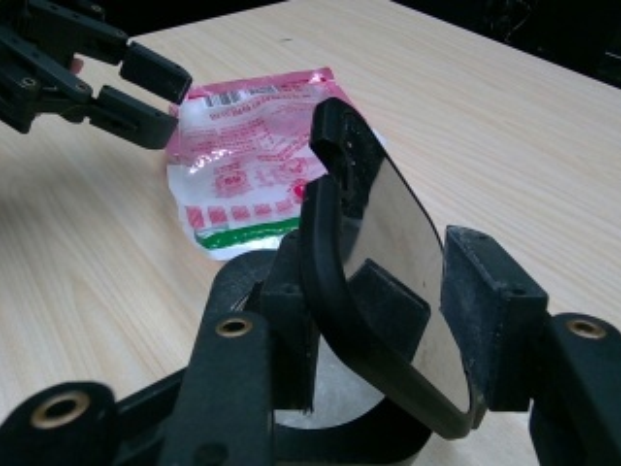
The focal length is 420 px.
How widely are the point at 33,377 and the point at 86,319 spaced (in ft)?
0.114

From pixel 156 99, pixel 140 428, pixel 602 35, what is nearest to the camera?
pixel 140 428

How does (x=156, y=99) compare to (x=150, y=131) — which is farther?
(x=156, y=99)

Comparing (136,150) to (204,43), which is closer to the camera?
(136,150)

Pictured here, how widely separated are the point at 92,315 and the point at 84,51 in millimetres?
160

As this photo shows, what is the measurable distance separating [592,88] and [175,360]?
486 mm

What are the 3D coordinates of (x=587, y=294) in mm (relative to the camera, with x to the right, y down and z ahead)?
(170, 38, 244)

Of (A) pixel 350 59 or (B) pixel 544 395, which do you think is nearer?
(B) pixel 544 395

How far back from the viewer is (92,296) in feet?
0.810

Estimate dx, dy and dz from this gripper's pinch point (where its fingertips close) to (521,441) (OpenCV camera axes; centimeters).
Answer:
(7.9, 9.0, 7.5)

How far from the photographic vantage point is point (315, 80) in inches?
15.38

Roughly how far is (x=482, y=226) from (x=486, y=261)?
0.219m

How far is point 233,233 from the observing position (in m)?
0.233

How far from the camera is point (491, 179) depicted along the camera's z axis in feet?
1.051

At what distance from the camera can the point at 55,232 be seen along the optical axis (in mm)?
282

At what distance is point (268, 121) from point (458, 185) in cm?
15.3

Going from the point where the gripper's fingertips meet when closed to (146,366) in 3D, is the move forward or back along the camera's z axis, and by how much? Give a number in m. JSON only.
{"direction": "forward", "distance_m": 0.106}

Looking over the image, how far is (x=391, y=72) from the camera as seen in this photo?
1.468 feet

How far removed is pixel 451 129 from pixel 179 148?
231 mm

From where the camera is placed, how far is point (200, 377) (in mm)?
60

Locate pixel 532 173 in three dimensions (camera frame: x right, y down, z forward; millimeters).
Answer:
(180, -48, 326)

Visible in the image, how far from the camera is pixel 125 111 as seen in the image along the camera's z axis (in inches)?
9.26

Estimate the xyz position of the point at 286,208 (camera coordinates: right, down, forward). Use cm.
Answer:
(-1.4, -1.4, 25.2)

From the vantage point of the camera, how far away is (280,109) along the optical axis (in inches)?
12.93

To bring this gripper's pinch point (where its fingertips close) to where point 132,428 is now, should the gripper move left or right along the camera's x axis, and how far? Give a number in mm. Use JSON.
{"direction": "left", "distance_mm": 45}

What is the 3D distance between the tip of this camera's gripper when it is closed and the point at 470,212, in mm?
208

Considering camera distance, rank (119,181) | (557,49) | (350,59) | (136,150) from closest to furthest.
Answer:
(119,181) < (136,150) < (350,59) < (557,49)
